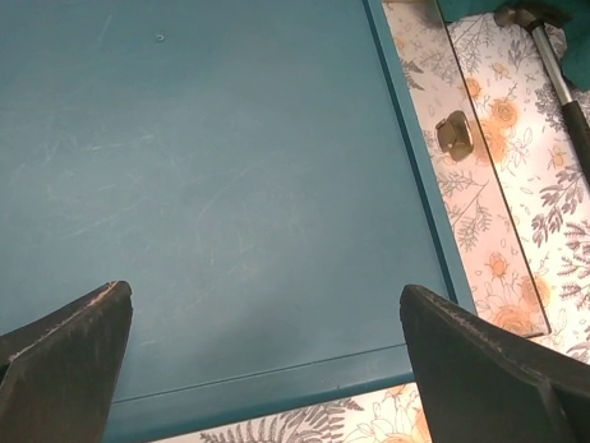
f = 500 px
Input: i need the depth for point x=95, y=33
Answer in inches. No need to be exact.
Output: That's 8 inches.
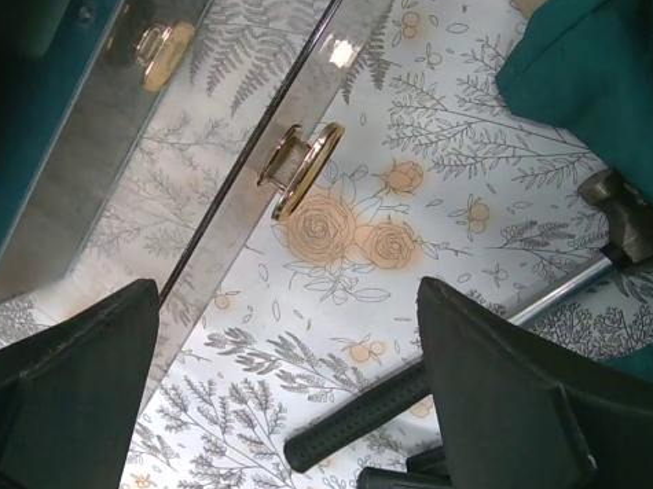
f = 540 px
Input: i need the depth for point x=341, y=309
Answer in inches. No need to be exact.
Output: That's 13 inches.
